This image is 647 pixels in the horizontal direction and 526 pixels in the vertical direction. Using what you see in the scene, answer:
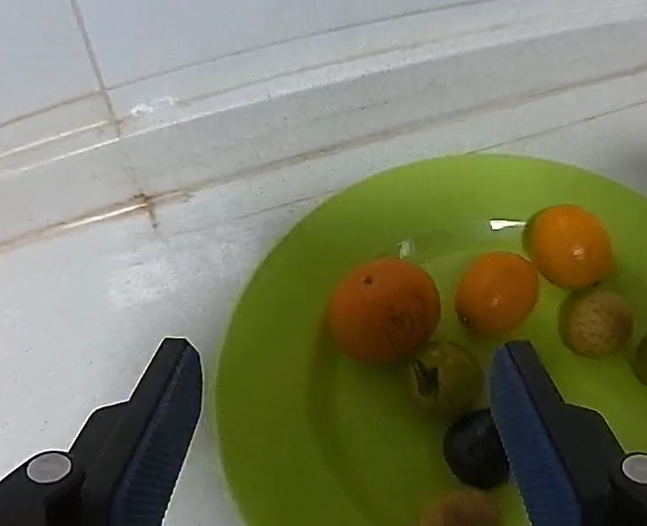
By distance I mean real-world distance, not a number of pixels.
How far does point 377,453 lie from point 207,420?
0.065m

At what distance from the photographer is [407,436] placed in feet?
0.688

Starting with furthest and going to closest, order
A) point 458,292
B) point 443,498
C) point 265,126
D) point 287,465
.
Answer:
point 265,126, point 458,292, point 287,465, point 443,498

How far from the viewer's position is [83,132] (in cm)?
26.5

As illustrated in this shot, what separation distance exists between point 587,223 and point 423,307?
80 mm

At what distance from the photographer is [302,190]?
295 mm

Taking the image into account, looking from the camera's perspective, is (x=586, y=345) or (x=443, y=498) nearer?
(x=443, y=498)

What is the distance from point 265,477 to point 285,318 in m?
0.063

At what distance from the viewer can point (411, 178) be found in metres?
0.265

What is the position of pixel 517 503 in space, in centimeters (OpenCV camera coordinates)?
(6.5, 8.5, 19.1)

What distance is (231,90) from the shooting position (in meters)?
0.276

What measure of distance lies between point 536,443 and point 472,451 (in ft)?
0.362

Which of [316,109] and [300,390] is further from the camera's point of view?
[316,109]

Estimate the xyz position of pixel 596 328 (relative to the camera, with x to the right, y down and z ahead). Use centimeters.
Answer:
(10.1, 2.6, 20.9)

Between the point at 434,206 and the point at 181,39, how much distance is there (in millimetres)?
134

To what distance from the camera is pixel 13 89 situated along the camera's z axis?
23.9cm

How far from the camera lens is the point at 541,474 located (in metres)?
0.078

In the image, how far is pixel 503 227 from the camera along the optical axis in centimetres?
25.8

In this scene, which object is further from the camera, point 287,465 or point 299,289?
point 299,289

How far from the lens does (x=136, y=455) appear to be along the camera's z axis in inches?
3.22

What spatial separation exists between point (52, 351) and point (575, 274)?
8.75 inches

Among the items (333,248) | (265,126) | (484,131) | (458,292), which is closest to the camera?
(458,292)

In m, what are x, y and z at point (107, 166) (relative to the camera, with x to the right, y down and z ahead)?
(-0.103, -0.044, 0.273)
